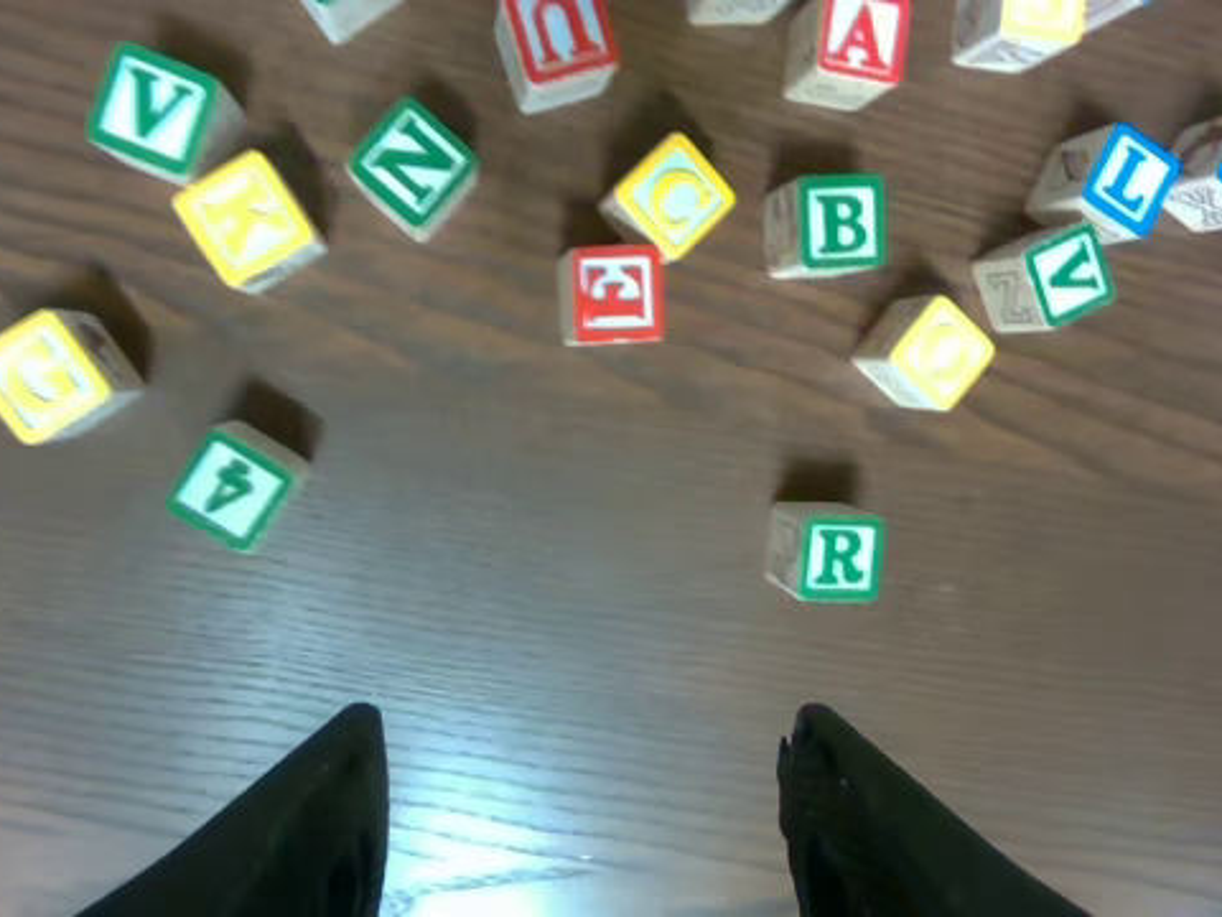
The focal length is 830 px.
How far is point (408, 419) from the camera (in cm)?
28.8
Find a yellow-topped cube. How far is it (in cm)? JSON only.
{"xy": [243, 215], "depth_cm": 24.3}
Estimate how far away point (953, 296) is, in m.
0.313
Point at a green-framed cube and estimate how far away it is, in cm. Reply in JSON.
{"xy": [169, 118], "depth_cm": 23.7}
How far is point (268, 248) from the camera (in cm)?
24.6
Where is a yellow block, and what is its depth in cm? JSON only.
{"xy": [943, 355], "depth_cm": 28.4}
